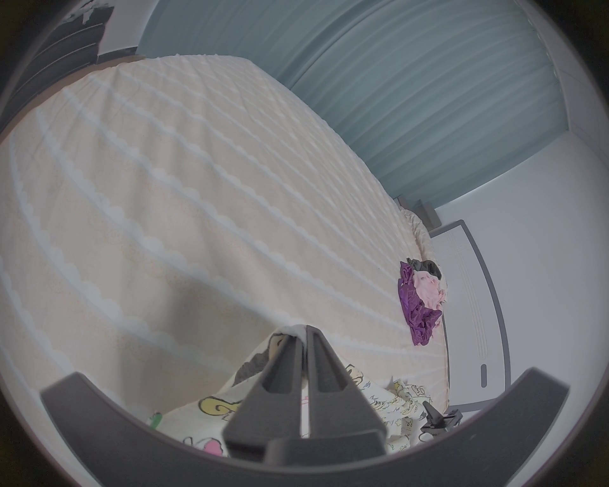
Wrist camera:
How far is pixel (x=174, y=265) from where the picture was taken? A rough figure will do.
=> Estimated at 14 centimetres.
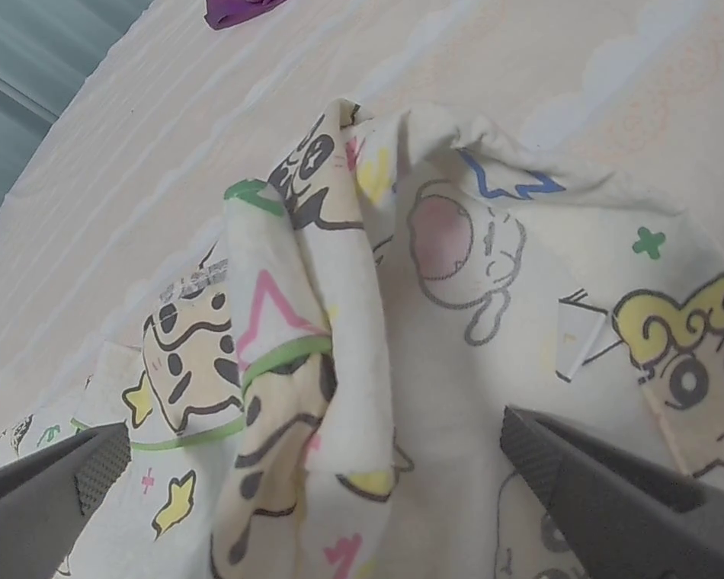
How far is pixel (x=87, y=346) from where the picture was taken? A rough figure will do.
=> Estimated at 22 centimetres.
